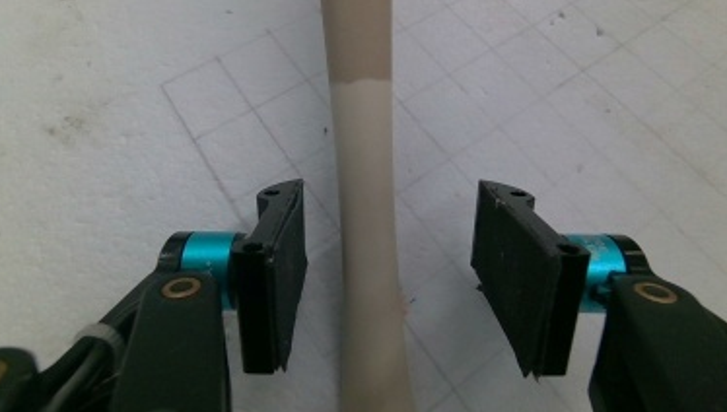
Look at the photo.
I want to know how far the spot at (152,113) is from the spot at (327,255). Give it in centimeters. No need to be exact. 7 centimeters
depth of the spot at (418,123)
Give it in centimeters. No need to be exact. 13 centimeters
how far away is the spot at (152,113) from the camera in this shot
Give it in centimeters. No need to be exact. 13 centimeters
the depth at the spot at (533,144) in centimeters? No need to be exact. 13 centimeters
